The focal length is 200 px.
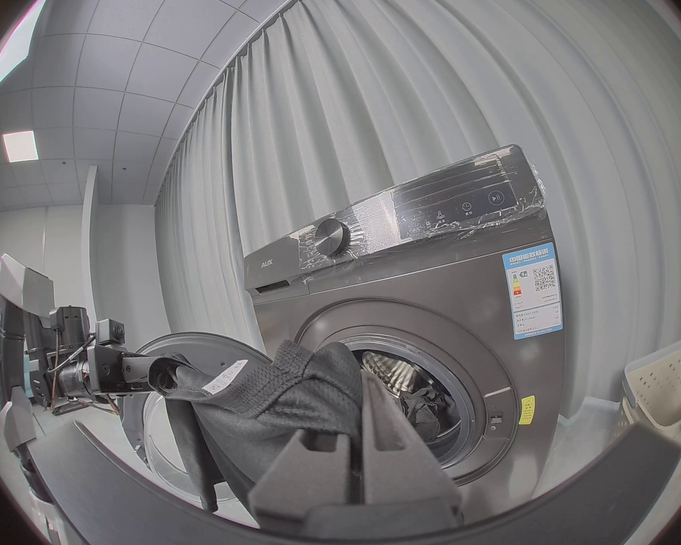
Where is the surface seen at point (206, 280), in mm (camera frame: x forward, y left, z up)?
(1634, 1187, -79)

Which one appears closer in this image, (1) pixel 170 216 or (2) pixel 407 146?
(2) pixel 407 146

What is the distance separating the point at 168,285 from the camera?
2.731 metres

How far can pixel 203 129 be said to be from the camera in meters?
1.595

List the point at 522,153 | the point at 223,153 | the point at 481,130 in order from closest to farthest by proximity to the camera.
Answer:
1. the point at 522,153
2. the point at 481,130
3. the point at 223,153

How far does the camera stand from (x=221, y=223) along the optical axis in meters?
1.334

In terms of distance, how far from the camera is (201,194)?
1.571m

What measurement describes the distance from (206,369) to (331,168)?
2.915 feet

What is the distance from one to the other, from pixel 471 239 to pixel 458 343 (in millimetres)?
145

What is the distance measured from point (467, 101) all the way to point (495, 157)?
1.956ft

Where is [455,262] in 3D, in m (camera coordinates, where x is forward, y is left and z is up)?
(0.236, -0.145, 0.011)

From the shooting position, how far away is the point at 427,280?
26.1 cm

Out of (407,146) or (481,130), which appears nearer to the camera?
(481,130)

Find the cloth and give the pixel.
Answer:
(286, 402)

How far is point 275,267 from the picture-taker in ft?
1.378

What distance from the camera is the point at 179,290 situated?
89.61 inches

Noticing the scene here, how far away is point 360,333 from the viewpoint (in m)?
0.344

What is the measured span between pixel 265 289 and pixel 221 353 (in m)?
0.170
